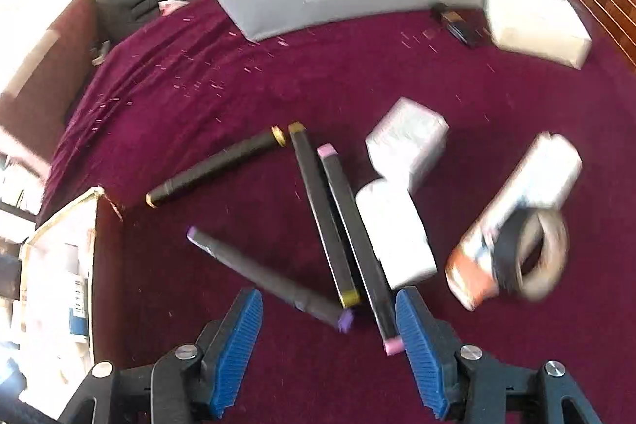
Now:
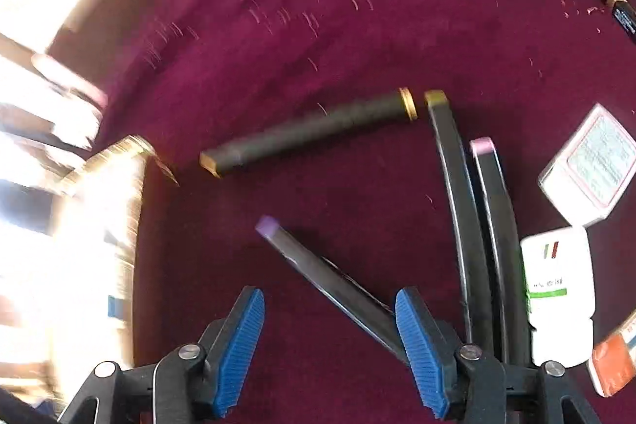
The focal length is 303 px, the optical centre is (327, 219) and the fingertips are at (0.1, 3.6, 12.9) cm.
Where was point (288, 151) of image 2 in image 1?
[201, 181]
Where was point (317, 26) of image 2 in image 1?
[220, 89]
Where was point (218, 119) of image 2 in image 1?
[152, 165]
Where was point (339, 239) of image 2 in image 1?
[241, 234]
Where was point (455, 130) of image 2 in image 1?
[309, 146]
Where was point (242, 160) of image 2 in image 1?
[171, 193]
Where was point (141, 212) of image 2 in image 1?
[100, 239]
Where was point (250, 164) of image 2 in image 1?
[176, 194]
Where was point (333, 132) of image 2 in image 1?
[231, 163]
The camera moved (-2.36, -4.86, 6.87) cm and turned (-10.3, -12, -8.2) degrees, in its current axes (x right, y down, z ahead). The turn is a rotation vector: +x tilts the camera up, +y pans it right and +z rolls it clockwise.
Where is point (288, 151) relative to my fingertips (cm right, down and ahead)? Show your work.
Same point in image 1: (201, 181)
Lens distortion: too large to triangulate
Estimated depth ≈ 18.6 cm
Right of the camera ≈ -2.5 cm
Down from the camera ≈ -4.3 cm
Offset = (right, down, depth) - fingertips = (-2.5, -4.3, 18.6) - (0.1, 3.6, 12.9) = (-2.6, -7.9, 5.7) cm
Between the fingers? no
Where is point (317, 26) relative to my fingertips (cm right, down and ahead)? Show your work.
Same point in image 1: (220, 89)
Lens distortion: too large to triangulate
Estimated depth ≈ 21.5 cm
Right of the camera ≈ -0.9 cm
Down from the camera ≈ -16.1 cm
Offset = (right, down, depth) - fingertips = (-0.9, -16.1, 21.5) - (0.1, 3.6, 12.9) = (-1.0, -19.7, 8.6) cm
Between the fingers? no
